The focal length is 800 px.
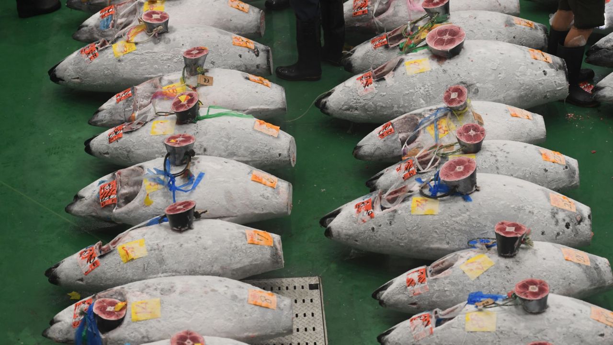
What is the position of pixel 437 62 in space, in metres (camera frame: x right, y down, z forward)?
(0.98, -0.83, 5.99)

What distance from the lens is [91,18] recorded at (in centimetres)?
748

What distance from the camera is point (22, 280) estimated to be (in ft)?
17.1

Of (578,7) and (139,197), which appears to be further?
(578,7)

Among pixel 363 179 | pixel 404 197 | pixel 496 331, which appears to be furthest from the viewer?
pixel 363 179

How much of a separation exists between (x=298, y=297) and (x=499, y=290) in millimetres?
1259

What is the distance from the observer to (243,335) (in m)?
4.41

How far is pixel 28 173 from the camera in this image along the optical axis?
6.14 m

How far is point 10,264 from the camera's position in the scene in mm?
5344

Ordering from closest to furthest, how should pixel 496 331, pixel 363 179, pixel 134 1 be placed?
pixel 496 331 < pixel 363 179 < pixel 134 1

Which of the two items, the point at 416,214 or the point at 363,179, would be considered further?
the point at 363,179

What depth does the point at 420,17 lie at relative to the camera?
259 inches

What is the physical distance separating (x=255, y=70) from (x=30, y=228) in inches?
88.0

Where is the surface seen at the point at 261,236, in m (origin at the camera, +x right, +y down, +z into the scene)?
(-0.28, 0.40, 4.95)

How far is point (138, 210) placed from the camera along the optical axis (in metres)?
5.19

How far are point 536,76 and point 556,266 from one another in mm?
2000

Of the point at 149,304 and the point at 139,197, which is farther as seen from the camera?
the point at 139,197

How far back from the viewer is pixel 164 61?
21.3 feet

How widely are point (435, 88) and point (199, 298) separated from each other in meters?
2.53

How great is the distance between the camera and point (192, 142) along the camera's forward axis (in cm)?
518

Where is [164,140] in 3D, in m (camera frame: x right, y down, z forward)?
(-0.96, -0.22, 5.41)

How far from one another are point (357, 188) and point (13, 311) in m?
2.48

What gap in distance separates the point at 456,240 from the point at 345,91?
1.84 metres
